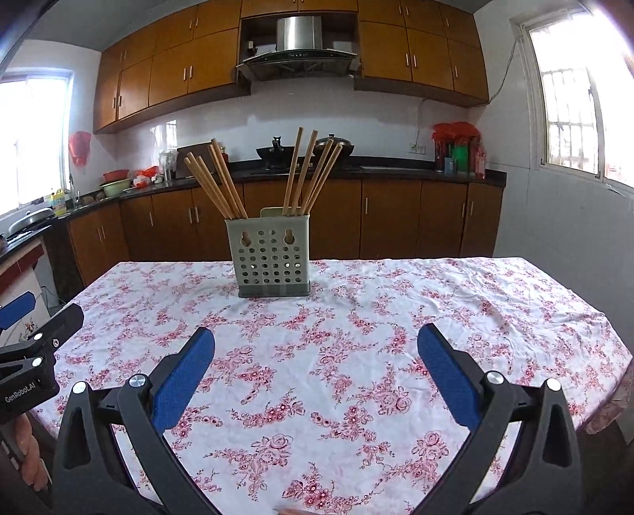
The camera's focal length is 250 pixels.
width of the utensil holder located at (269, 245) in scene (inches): 4.9
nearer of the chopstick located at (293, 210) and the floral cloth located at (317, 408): floral cloth
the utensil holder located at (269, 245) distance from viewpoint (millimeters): 370
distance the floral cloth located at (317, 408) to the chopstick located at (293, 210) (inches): 10.3
